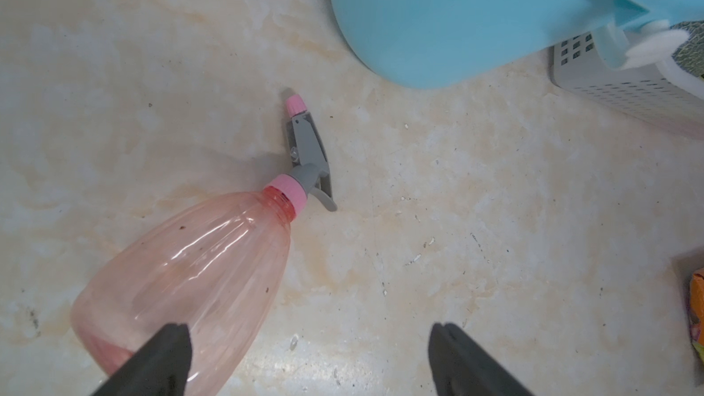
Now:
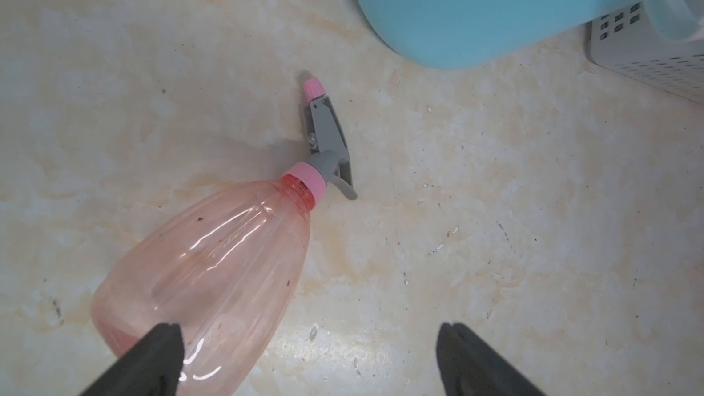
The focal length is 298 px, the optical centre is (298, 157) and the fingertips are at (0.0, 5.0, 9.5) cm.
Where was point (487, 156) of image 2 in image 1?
[460, 171]
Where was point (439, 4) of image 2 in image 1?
[410, 29]
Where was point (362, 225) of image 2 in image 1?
[342, 236]
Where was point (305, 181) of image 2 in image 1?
[286, 193]
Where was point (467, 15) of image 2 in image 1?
[435, 40]
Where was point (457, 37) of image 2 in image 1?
[428, 60]
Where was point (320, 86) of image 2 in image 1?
[302, 102]
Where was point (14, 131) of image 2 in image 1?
out of view
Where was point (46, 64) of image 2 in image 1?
[34, 77]
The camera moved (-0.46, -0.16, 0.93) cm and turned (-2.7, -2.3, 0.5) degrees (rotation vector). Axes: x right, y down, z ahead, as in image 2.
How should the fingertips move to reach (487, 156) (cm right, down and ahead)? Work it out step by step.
Match in image 1: (460, 171)
Lens distortion: small
Without the rotation = (460, 171) rotated by (2.7, 2.3, -0.5) degrees = (476, 156)
Shift in x = 476 - 487 = -11 px
Pixels from centre = 476 - 298 = 178 px
Depth = (focal length * move right - pixels from centre * move ahead) / shift = (298 * (-0.46) - 178 * 0.93) / (-11) = (-137.08 - 165.54) / (-11) = -302.62 / (-11) = 27.5 cm
Right of the camera = (x - centre x) * depth / focal length = (487 - 298) * 27.5 / 298 = 17.4 cm
Down from the camera = (y - centre y) * depth / focal length = (156 - 157) * 27.5 / 298 = -0.1 cm
From the fingertips = (right, down, depth) - fingertips = (17.4, -0.1, 27.5) - (0.0, 5.0, 9.5) = (17.4, -5.1, 18.0) cm
Between the fingers? no
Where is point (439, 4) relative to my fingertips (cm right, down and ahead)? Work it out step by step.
Match in image 1: (410, 29)
Lens distortion: small
Without the rotation = (410, 29) rotated by (2.7, 2.3, -0.5) degrees = (425, 9)
Shift in x = 425 - 439 = -14 px
Pixels from centre = 425 - 298 = 127 px
Depth = (focal length * move right - pixels from centre * move ahead) / shift = (298 * (-0.46) - 127 * 0.93) / (-14) = (-137.08 - 118.11) / (-14) = -255.19 / (-14) = 18.2 cm
Right of the camera: about 8.6 cm
Down from the camera: about -8.8 cm
From the fingertips = (right, down, depth) - fingertips = (8.6, -8.8, 18.2) - (0.0, 5.0, 9.5) = (8.6, -13.8, 8.7) cm
Between the fingers? no
